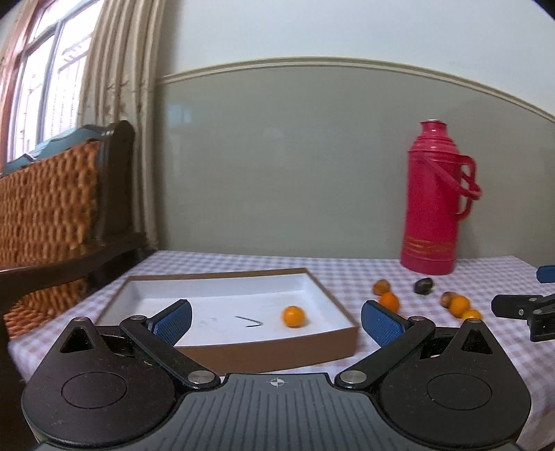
Width-wise, the small round yellow-brown fruit near [293, 315] comes in at three centimetres.
The segment joining the small round yellow-brown fruit near [293, 315] and the shallow white box near [149, 295] has a length of twenty-six centimetres.
The shallow white box near [149, 295] and the small round yellow-brown fruit near [293, 315] differ in depth, and the closer of them is the small round yellow-brown fruit.
